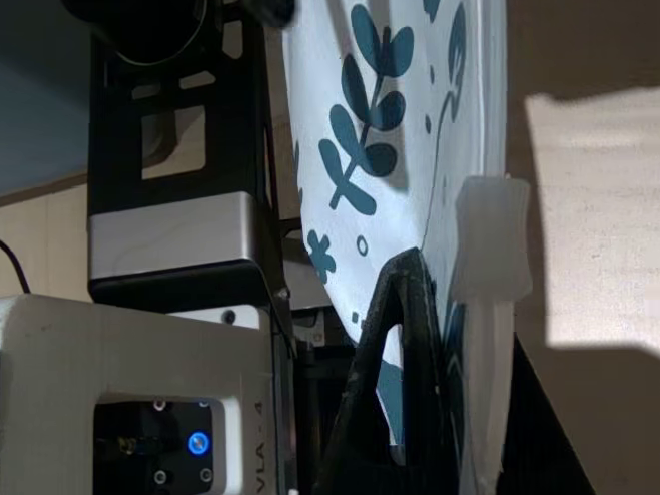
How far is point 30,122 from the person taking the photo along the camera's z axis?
1.198 meters

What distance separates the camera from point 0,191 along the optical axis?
141.4cm

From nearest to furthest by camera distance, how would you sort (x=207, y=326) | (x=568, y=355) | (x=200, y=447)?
(x=568, y=355) < (x=207, y=326) < (x=200, y=447)

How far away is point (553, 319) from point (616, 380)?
1.35 inches

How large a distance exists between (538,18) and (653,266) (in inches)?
4.99

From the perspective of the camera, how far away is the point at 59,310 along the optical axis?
280 millimetres

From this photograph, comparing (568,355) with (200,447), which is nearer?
(568,355)

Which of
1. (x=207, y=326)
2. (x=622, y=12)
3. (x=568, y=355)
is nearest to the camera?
(x=568, y=355)

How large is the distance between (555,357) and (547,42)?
0.142 meters

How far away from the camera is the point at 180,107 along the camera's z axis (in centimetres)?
54.0

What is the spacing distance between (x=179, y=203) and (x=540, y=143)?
1.007ft

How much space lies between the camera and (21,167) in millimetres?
1330

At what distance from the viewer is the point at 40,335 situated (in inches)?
10.65

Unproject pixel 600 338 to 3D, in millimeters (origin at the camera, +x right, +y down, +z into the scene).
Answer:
(109, 36, 249)

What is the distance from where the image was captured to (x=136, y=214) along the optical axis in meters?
0.517

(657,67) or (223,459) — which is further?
(223,459)

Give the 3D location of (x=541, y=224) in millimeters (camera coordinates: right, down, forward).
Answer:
(91, -10, 269)

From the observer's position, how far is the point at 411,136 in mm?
144

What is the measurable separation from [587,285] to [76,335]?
220 mm

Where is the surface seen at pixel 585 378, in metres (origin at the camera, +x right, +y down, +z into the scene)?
(0.103, 0.052, 0.247)

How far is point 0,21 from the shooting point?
96.3cm

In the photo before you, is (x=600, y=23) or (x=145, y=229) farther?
(x=145, y=229)

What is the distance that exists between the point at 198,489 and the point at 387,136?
1.302ft
